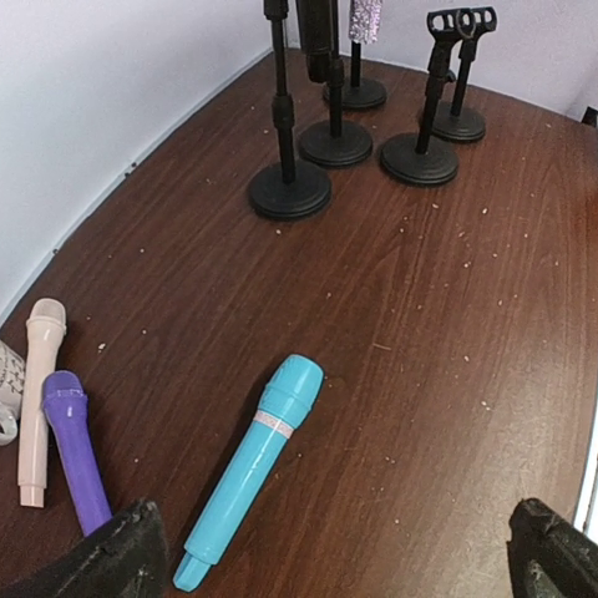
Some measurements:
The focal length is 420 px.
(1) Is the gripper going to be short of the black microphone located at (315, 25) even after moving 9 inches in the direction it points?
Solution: Yes
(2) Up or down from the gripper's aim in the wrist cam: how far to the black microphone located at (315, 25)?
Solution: Up 7.6 inches
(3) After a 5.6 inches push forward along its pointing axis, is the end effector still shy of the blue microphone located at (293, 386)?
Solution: Yes
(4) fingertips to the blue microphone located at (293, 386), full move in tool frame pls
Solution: Left 1.5 inches, then down 4.7 inches, then forward 9.3 inches
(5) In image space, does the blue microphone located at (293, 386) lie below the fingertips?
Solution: No
